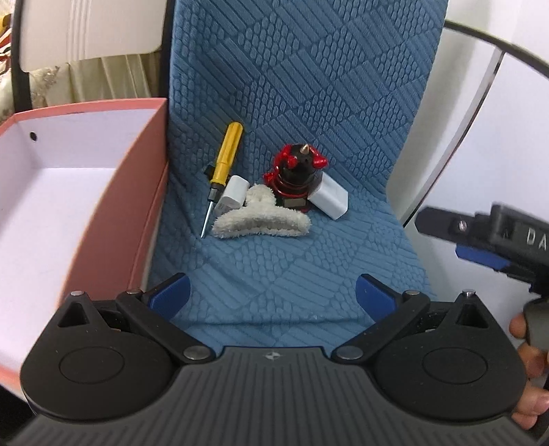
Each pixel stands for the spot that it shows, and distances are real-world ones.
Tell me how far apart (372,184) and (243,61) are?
0.940 ft

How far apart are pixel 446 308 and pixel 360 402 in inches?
2.25

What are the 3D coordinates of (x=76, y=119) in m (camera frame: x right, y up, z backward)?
(-0.288, 0.149, -0.277)

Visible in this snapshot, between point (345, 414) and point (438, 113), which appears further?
point (438, 113)

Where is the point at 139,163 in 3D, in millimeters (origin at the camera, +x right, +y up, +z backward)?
(-133, 58, -231)

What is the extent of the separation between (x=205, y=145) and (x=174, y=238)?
12.8cm

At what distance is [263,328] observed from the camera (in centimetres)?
25.1

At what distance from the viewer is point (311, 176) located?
0.338 m

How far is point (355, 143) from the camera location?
369mm

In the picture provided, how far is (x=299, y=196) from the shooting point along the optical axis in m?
0.358

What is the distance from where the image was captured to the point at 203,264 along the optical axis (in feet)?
0.949

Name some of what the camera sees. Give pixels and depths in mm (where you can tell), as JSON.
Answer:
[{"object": "red-and-black motor", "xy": [296, 176], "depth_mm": 335}, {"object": "open pink box", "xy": [150, 192], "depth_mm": 281}, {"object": "white charger block", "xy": [329, 200], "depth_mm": 354}, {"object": "yellow screwdriver", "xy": [223, 168], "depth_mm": 324}, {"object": "white headboard", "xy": [88, 30]}, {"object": "blue textured cloth", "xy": [308, 261], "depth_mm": 320}]

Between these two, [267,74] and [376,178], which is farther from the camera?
[376,178]

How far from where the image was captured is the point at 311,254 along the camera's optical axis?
0.326 m

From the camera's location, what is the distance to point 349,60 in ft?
0.914

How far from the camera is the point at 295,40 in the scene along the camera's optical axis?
0.828 ft

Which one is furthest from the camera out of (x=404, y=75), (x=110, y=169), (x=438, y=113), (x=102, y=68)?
(x=102, y=68)

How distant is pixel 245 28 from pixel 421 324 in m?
0.308
